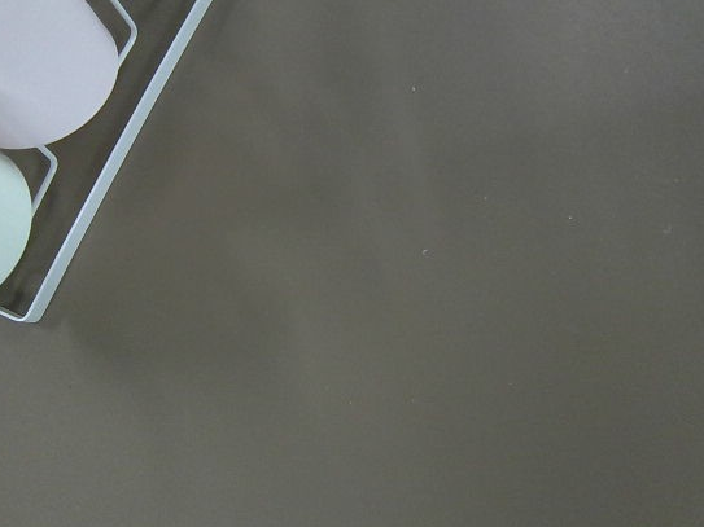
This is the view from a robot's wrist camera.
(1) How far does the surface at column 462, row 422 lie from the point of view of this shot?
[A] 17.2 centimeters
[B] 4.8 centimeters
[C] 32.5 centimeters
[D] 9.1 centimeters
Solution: [C]
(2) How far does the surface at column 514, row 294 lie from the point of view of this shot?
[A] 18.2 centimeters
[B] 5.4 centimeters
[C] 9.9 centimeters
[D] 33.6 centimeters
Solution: [D]
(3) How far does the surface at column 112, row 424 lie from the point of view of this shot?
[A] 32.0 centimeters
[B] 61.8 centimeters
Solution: [A]
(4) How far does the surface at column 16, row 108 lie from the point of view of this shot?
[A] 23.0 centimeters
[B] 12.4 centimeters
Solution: [A]
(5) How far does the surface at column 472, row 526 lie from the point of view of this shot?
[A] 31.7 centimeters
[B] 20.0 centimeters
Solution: [A]
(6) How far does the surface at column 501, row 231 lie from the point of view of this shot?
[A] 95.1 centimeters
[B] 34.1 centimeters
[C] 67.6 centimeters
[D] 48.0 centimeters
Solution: [B]
